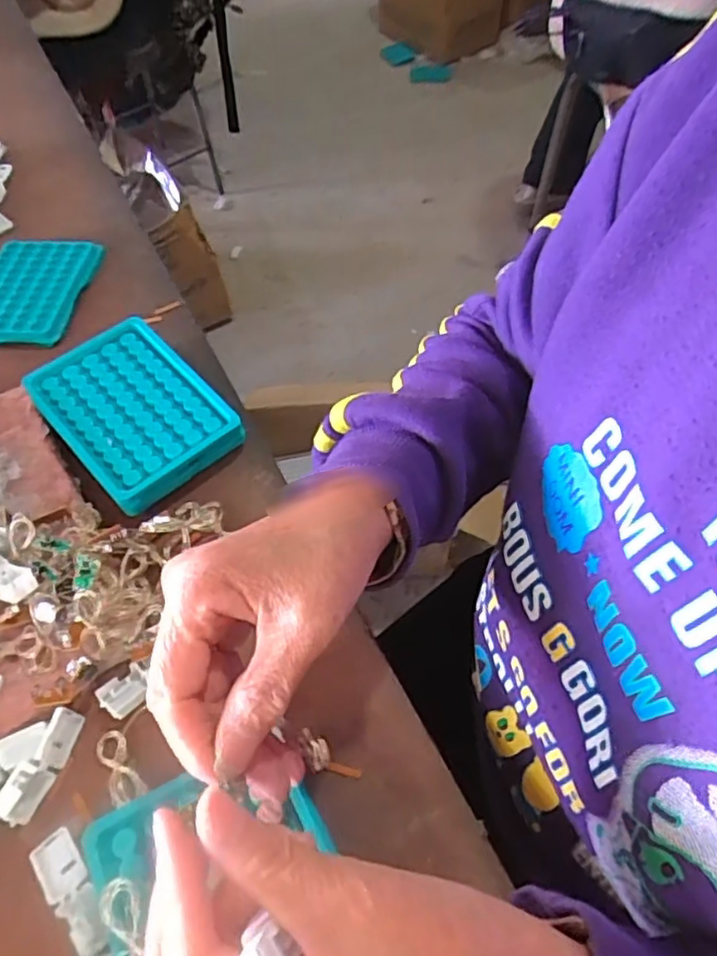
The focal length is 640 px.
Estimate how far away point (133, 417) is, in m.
0.425
